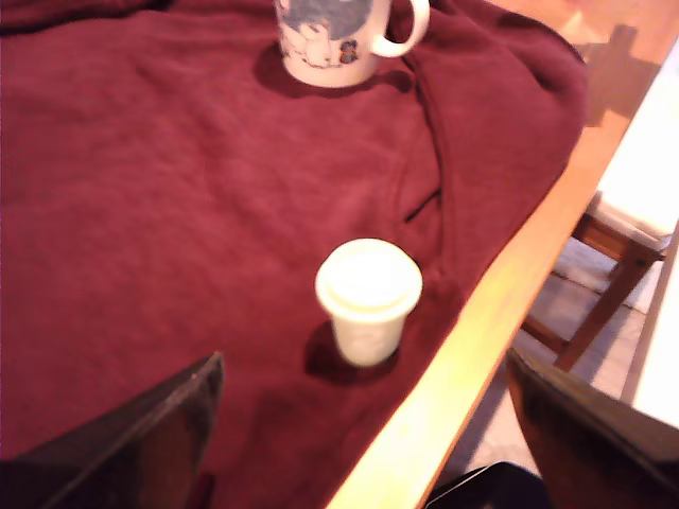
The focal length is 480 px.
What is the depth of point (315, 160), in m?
0.274
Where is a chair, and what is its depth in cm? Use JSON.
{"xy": [621, 244], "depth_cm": 68.9}
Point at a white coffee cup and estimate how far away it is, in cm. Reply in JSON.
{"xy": [337, 40], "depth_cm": 30.7}
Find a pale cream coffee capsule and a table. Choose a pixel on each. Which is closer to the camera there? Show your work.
Pale cream coffee capsule: pixel (368, 300), depth ≈ 15.9 cm
Table: pixel (159, 202), depth ≈ 24.8 cm
Depths: 15.9 < 24.8
Closer: pale cream coffee capsule
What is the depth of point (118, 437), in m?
0.085
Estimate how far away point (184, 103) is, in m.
0.308
